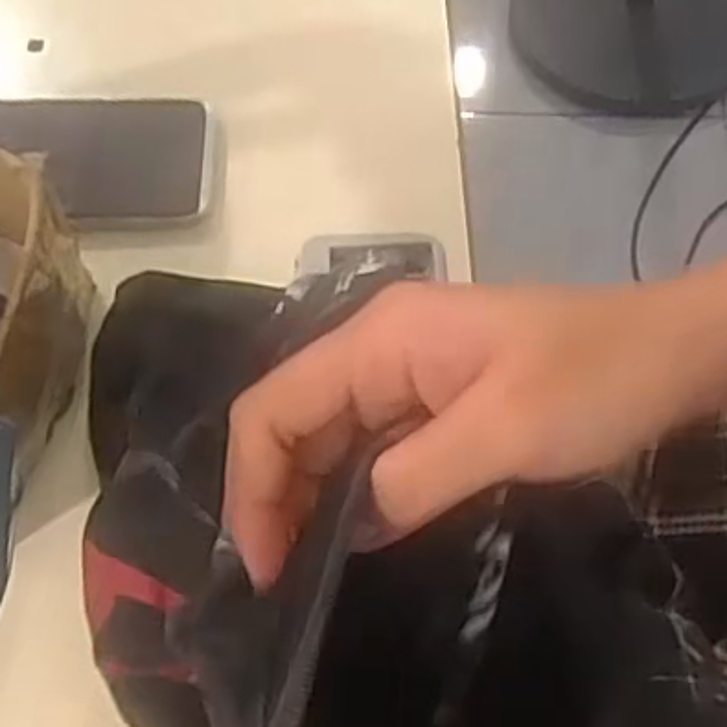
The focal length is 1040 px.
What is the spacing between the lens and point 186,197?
53.5 centimetres

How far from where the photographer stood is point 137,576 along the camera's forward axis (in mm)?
378

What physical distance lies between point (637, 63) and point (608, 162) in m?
0.14

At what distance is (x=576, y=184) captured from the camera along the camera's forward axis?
151.7 cm

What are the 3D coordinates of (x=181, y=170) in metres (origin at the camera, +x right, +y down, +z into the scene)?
(-0.095, -0.100, 0.538)

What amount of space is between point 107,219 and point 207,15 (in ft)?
0.47

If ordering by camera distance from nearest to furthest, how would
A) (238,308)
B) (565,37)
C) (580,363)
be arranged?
(580,363), (238,308), (565,37)

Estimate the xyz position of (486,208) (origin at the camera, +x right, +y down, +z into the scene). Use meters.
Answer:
(0.180, -0.226, 1.515)

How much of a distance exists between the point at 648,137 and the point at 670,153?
6.2 centimetres

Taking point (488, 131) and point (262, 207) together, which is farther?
point (488, 131)

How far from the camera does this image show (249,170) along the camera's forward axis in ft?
1.82

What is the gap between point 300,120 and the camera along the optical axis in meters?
0.57

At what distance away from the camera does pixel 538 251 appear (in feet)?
5.05

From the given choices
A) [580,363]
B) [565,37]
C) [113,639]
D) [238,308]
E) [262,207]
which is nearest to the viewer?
[580,363]

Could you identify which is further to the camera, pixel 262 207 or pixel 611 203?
pixel 611 203

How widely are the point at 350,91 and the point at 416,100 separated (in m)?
0.04

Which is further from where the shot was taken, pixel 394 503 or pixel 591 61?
pixel 591 61

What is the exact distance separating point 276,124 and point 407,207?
85 millimetres

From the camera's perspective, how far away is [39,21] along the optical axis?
0.59 meters

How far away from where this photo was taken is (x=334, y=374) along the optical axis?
0.25 meters

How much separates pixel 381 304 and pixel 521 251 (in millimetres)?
1306

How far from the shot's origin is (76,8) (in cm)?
59.8

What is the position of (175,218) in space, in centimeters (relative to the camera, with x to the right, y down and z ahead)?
(-9.6, -7.5, 53.2)
